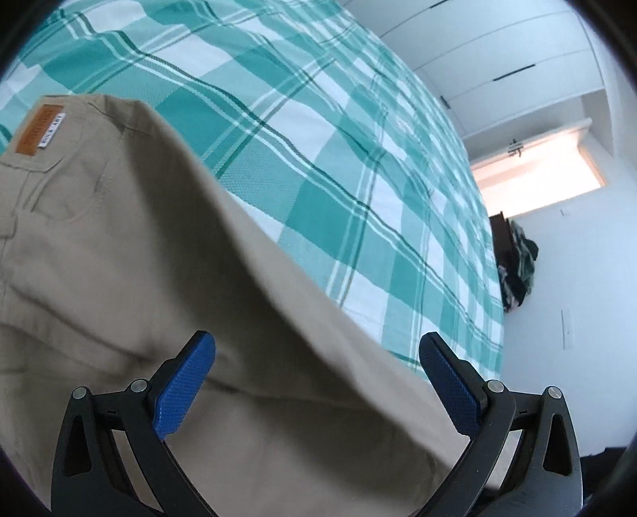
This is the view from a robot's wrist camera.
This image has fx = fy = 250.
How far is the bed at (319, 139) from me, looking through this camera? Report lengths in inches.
Roughly 11.4 in.
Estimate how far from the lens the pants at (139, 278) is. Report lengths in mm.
It's about 131 mm away.
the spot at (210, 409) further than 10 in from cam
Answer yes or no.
No
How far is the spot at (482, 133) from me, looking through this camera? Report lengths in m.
That's 1.721 m.
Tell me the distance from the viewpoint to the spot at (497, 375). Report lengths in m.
I'd say 0.642 m.
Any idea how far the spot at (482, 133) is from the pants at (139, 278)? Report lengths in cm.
Estimated: 267.7 cm.
